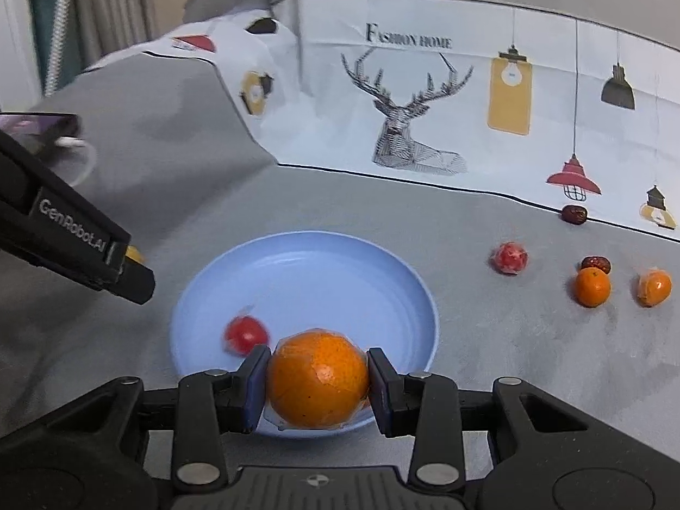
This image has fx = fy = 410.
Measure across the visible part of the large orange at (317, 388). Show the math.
Real span ≈ 3.2 cm
Edges: (317, 329), (317, 429)
Apparent span = 429 - 329 = 100 px
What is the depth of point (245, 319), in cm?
29.2
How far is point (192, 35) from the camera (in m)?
0.485
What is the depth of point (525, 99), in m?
0.477
